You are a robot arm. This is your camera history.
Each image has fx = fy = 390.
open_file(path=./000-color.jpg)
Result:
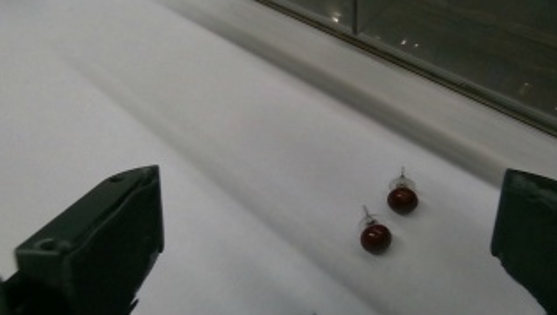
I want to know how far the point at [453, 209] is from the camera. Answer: 148 millimeters.
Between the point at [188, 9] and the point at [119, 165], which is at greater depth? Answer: The point at [188, 9].
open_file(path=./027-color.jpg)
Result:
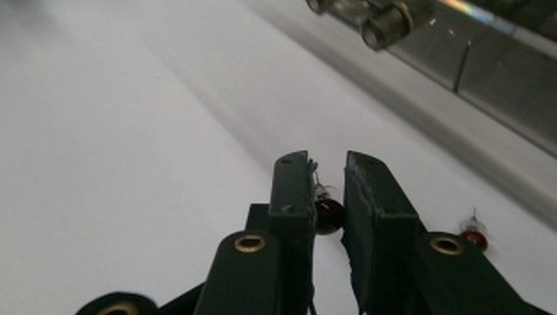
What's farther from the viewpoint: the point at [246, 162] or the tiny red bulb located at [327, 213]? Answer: The point at [246, 162].
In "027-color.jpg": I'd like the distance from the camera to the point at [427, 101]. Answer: 196 millimeters.
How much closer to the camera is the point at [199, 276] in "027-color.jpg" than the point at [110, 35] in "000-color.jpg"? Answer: 75 millimeters.
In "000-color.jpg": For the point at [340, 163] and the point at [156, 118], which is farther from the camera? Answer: The point at [156, 118].
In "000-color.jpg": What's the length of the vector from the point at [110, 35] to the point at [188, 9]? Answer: 51 millimeters.
